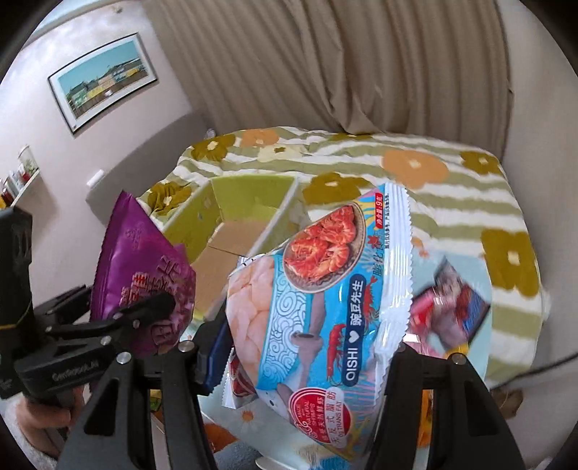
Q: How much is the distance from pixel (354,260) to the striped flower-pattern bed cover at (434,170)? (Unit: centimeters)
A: It's about 87.1 cm.
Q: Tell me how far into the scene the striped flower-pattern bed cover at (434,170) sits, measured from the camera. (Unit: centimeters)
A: 69.5 cm from the camera.
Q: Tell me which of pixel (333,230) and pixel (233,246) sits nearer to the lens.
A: Looks like pixel (333,230).
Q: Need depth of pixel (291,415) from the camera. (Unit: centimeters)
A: 7.2 cm from the camera.
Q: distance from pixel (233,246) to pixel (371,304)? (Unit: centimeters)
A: Looks like 45.1 cm.
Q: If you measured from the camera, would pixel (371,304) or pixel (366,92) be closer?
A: Pixel (371,304) is in front.
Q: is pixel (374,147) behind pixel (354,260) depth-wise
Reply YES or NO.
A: YES
